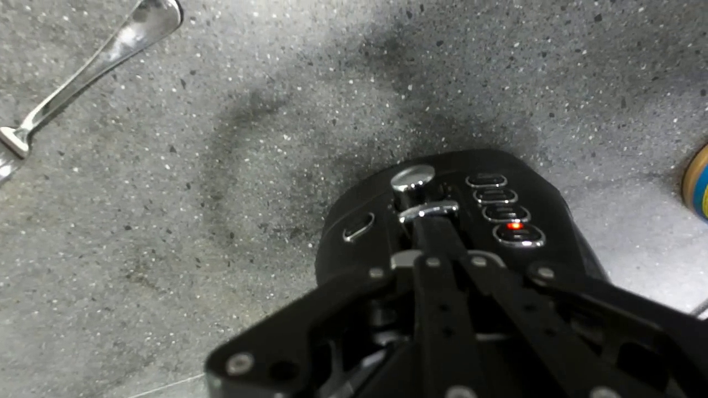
How wide does the hand have to open to take the round knob @ column 414, row 187?
Best guess: 2 cm.
How far off is the round knob @ column 414, row 187 from the spoon @ column 153, row 20?
They're about 17 cm apart.
What's the distance from my viewpoint to the round knob @ column 414, row 187?
I'd estimate 20 cm.
